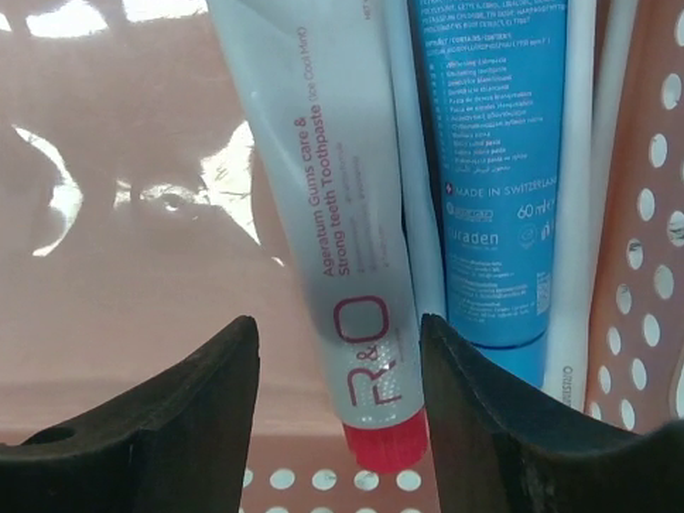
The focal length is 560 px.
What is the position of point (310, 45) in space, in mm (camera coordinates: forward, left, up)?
(137, 8, 52)

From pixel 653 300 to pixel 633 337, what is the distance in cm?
1.5

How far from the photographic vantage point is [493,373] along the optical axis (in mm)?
97

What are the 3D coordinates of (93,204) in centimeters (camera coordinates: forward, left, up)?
(17.4, 7.7, 1.6)

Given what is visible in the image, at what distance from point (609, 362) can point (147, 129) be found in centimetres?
15.5

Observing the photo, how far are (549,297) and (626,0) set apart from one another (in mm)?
79

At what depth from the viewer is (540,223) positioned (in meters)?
0.144

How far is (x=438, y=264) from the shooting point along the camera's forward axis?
158 millimetres

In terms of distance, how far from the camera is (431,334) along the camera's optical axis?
0.124 meters

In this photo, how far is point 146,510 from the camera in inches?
2.80

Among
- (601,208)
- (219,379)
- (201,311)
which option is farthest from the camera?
(201,311)

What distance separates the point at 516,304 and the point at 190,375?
0.091 meters

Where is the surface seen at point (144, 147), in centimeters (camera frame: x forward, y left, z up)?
(16.5, 5.8, 3.2)

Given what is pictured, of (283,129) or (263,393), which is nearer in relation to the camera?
(283,129)

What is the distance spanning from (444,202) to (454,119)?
0.024 metres

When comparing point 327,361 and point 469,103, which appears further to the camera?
point 327,361

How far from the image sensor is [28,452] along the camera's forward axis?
0.062 meters

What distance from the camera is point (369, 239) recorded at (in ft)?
0.480

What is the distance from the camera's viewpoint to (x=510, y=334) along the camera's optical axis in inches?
6.08

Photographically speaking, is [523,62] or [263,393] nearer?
[523,62]

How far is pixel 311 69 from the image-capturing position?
0.454ft

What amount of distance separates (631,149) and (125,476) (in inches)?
5.57

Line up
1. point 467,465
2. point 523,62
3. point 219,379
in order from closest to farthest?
point 467,465 < point 219,379 < point 523,62
